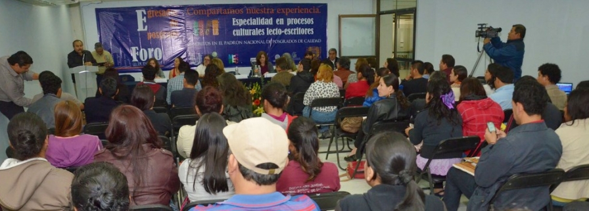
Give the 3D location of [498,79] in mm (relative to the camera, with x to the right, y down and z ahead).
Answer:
(1954, -245, 3986)

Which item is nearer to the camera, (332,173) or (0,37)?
(332,173)

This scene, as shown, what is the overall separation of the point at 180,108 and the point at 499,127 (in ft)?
9.90

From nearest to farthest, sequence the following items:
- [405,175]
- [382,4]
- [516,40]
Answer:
[405,175] < [516,40] < [382,4]

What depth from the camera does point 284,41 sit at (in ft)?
31.7

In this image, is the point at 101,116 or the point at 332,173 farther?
the point at 101,116

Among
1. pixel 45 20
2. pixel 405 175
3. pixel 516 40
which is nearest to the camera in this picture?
pixel 405 175

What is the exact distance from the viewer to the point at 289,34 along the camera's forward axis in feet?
31.7

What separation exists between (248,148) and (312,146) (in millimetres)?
1004

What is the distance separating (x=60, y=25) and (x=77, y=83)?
1.97 m

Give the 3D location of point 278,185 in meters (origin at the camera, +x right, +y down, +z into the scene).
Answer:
(-0.08, 0.41, 2.10)

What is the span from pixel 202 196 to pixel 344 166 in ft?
8.73

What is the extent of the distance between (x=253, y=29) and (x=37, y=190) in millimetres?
7847

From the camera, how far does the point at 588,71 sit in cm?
622

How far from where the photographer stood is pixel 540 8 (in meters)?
6.64

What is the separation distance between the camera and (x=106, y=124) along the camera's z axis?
3444 millimetres

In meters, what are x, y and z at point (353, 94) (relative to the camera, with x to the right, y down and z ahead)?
(0.74, -0.14, 5.18)

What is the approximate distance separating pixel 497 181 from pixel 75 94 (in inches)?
298

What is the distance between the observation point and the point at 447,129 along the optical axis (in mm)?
3072

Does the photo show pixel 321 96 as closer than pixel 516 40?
Yes

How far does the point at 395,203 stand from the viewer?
58.0 inches

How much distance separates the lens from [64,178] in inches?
76.1

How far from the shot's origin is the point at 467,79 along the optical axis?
3326 mm
